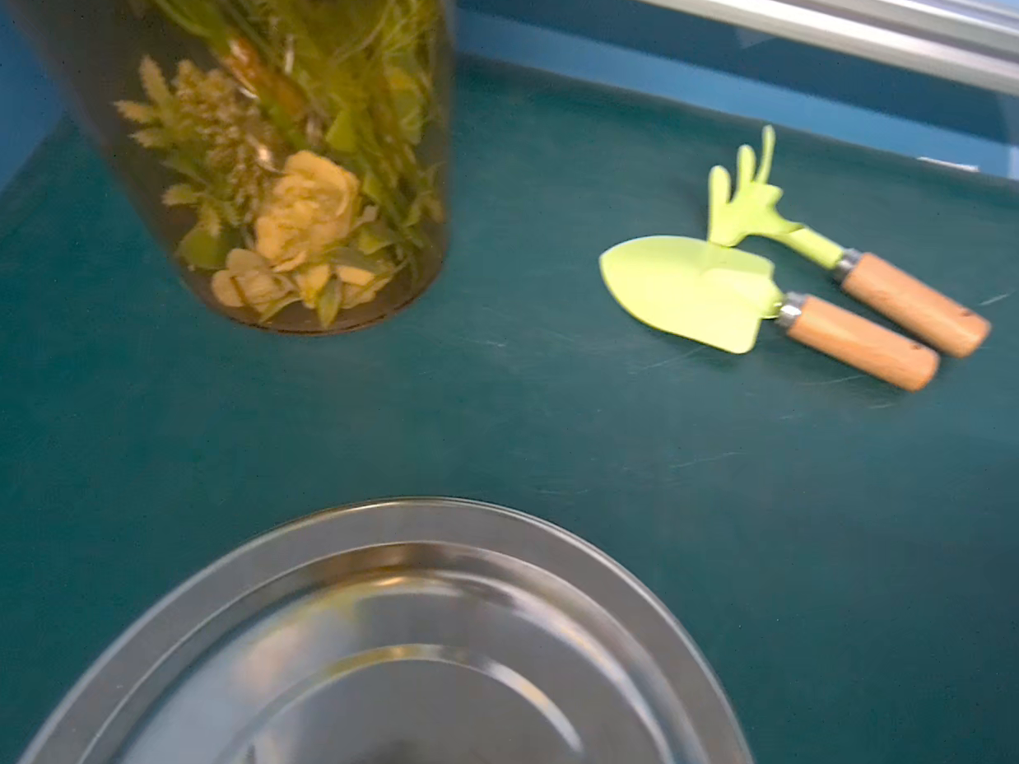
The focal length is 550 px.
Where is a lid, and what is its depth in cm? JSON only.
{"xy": [418, 657], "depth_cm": 20.1}
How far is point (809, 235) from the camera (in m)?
0.329
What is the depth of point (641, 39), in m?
0.379
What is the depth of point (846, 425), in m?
0.286
